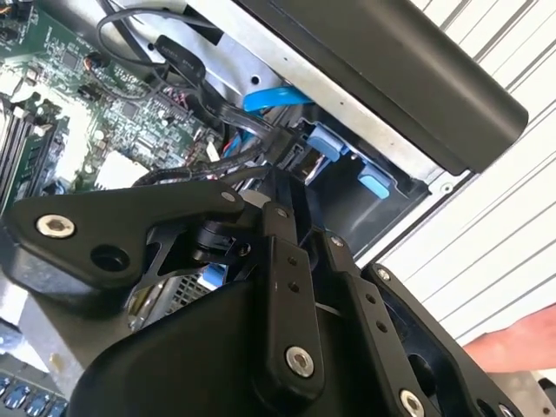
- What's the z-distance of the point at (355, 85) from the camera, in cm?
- about 13.6 cm
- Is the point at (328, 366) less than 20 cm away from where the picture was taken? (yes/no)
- yes
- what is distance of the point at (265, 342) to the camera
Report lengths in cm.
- about 6.7 cm
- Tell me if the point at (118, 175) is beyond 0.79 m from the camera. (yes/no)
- no
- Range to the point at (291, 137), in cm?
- about 13.2 cm
